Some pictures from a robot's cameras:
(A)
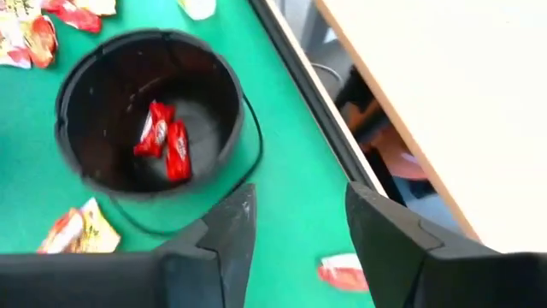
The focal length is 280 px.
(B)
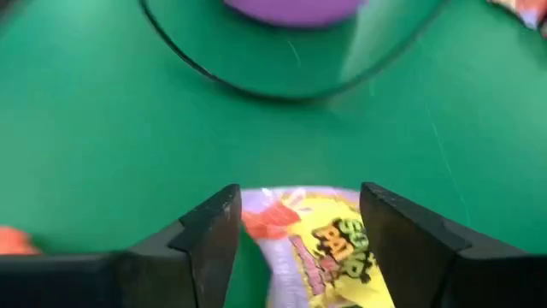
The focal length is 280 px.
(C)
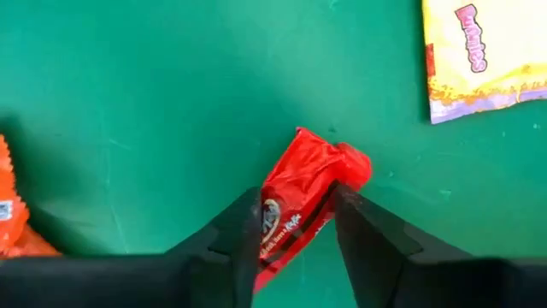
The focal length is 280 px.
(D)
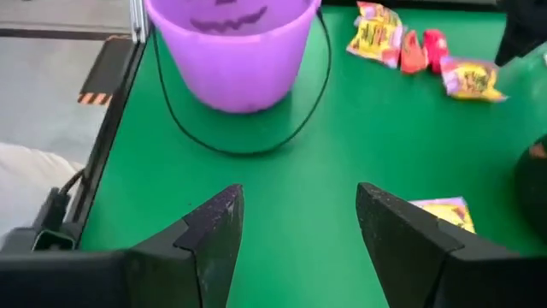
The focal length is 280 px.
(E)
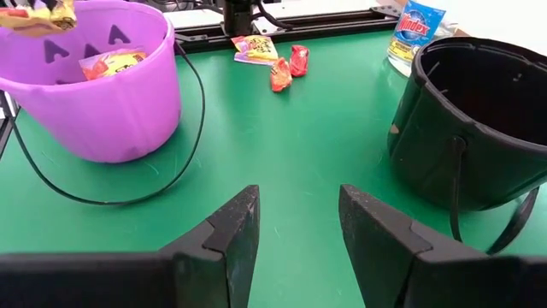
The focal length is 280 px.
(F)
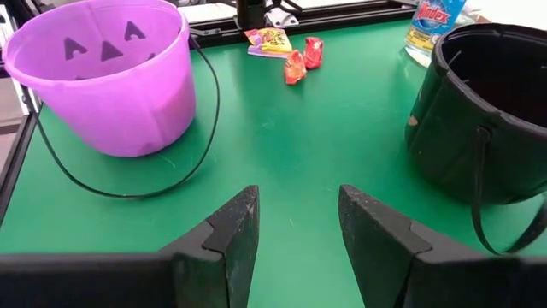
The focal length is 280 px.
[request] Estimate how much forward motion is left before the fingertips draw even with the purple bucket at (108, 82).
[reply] 14.6 cm
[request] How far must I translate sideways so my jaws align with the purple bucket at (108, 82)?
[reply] left by 15.2 cm
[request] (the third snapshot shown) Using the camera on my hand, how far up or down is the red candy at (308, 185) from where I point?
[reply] up by 1.1 cm
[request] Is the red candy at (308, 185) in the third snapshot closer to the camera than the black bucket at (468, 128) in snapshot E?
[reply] yes
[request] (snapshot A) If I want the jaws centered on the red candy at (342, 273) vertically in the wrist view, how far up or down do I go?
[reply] down by 20.9 cm
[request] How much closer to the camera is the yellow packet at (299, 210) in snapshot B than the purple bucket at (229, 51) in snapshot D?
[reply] 10.3 cm
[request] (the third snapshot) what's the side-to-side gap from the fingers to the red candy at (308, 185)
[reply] right by 0.2 cm
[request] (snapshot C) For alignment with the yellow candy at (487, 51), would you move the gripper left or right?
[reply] right
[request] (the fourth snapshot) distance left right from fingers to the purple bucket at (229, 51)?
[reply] left by 4.7 cm
